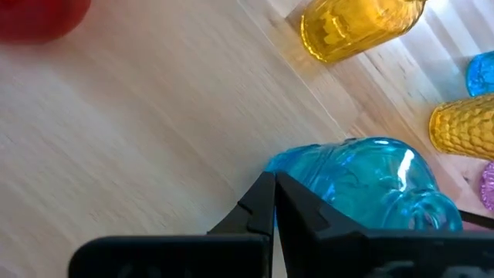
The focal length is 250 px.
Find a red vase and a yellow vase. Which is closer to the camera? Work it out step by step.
Red vase: at (36, 20), depth: about 10.5 cm
Yellow vase: at (347, 25), depth: about 17.8 cm
Comparison: 10.5 < 17.8
Closer: red vase
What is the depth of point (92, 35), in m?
0.137
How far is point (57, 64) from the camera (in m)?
0.132
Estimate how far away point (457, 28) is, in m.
0.292
